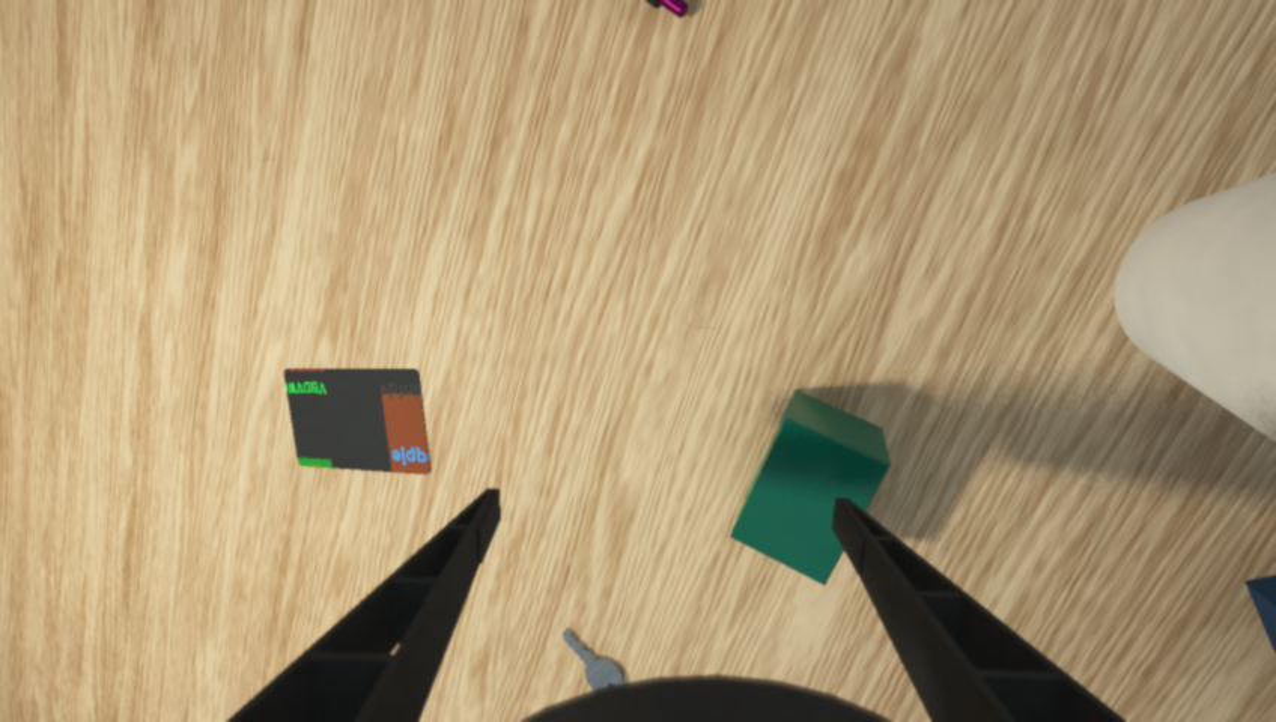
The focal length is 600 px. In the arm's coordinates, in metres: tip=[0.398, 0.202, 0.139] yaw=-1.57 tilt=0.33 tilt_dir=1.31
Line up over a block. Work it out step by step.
Block: pixel (808, 485)
Where the gripper would land: (716, 434)
Error right in the picture ≈ 0.039 m
Error up in the picture ≈ 0.001 m
Picture right, in the arm's axes = (cos(yaw), sin(yaw)) = (cos(-1.57), sin(-1.57)) = (0.001, -1.000)
Picture up, in the arm's axes = (-sin(yaw), cos(yaw)) = (1.000, 0.001)
Move = error right · picture right + error up · picture up = 0.039 · (0.001, -1.000) + 0.001 · (1.000, 0.001) = (0.001, -0.039) m
New position = tip + move = (0.398, 0.202) + (0.001, -0.039) = (0.399, 0.163) m
Distance to move = √(0.001² + (-0.039)²) = 0.039 m
Lined up before moving (within 0.02 m)? 0.039 ≥ 0.02, so no
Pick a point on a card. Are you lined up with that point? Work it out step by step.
Card: pixel (358, 418)
Where the gripper would land: (716, 434)
Error right in the picture ≈ -0.184 m
Error up in the picture ≈ -0.015 m (as if seen from straight overhead; perspective puts the point's pixel above the landing spot)
Picture right, in the arm's axes = (cos(yaw), sin(yaw)) = (cos(-1.57), sin(-1.57)) = (0.001, -1.000)
Picture up, in the arm's axes = (-sin(yaw), cos(yaw)) = (1.000, 0.001)
Move = error right · picture right + error up · picture up = -0.184 · (0.001, -1.000) + (-0.015) · (1.000, 0.001) = (-0.015, 0.184) m
New position = tip + move = (0.398, 0.202) + (-0.015, 0.184) = (0.383, 0.386) m
Distance to move = √((-0.015)² + 0.184²) = 0.185 m
Lined up (within 0.02 m)? 0.185 ≥ 0.02, so no
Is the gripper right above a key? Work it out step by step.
Key: pixel (595, 664)
Where the gripper would land: (716, 434)
Error right in the picture ≈ -0.051 m
Error up in the picture ≈ -0.120 m
Picture right, in the arm's axes = (cos(yaw), sin(yaw)) = (cos(-1.57), sin(-1.57)) = (0.001, -1.000)
Picture up, in the arm's axes = (-sin(yaw), cos(yaw)) = (1.000, 0.001)
Move = error right · picture right + error up · picture up = -0.051 · (0.001, -1.000) + (-0.120) · (1.000, 0.001) = (-0.120, 0.051) m
New position = tip + move = (0.398, 0.202) + (-0.120, 0.051) = (0.278, 0.253) m
Distance to move = √((-0.120)² + 0.051²) = 0.130 m
Lined up (within 0.02 m)? 0.130 ≥ 0.02, so no
